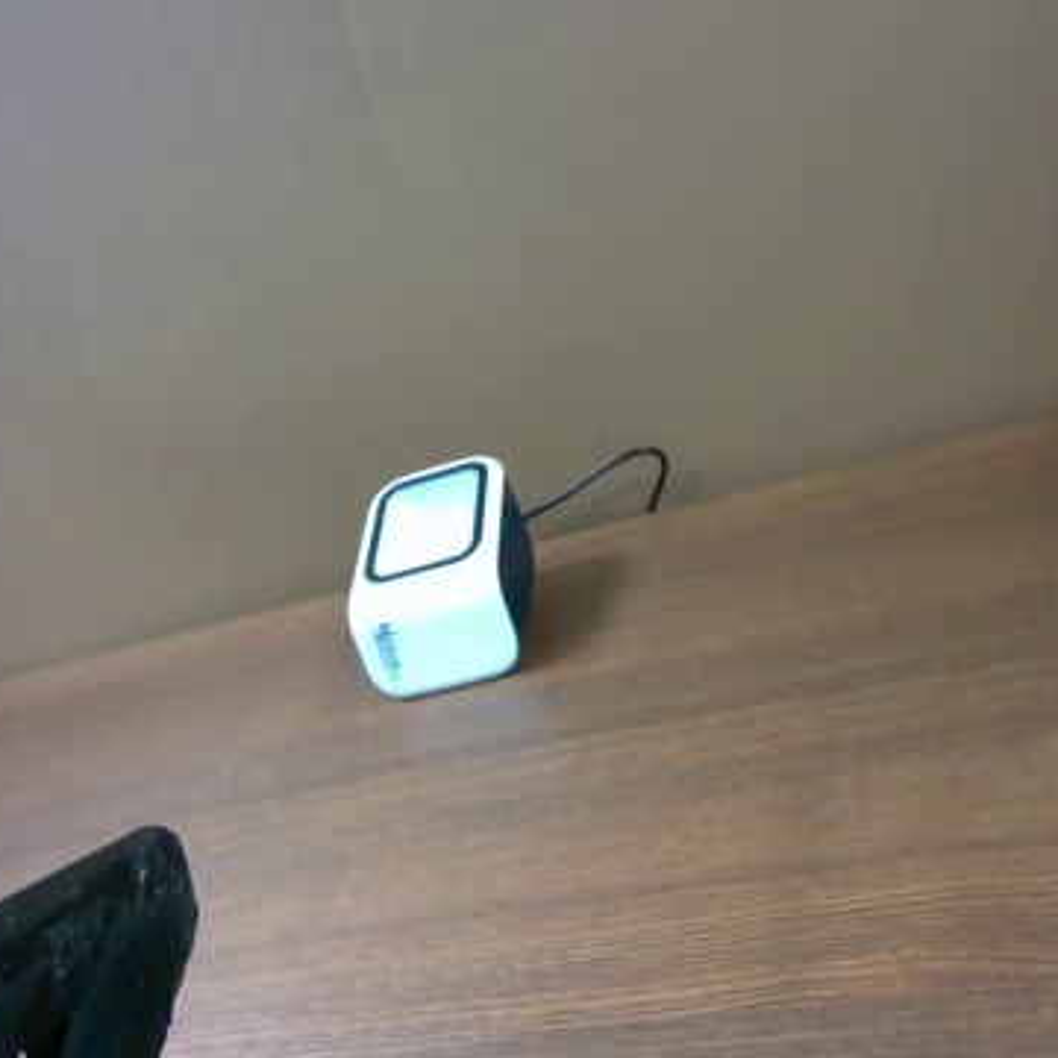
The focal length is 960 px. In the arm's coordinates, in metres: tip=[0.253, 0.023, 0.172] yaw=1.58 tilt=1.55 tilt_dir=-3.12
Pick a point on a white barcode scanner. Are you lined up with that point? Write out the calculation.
White barcode scanner: pixel (448, 568)
Where the gripper would land if lowered straight down: below the picture
Offset right in the picture ≈ -0.159 m
Offset up in the picture ≈ 0.376 m
Picture right, in the arm's axes = (cos(yaw), sin(yaw)) = (cos(1.58), sin(1.58)) = (-0.009, 1.000)
Picture up, in the arm's axes = (-sin(yaw), cos(yaw)) = (-1.000, -0.009)
Move = offset right × picture right + offset up × picture up = -0.159 × (-0.009, 1.000) + 0.376 × (-1.000, -0.009) = (-0.375, -0.162) m
New position = tip + move = (0.253, 0.023) + (-0.375, -0.162) = (-0.122, -0.139) m
Length of the move = √((-0.375)² + (-0.162)²) = 0.408 m
Lined up (within 0.02 m)? 0.408 ≥ 0.02, so no
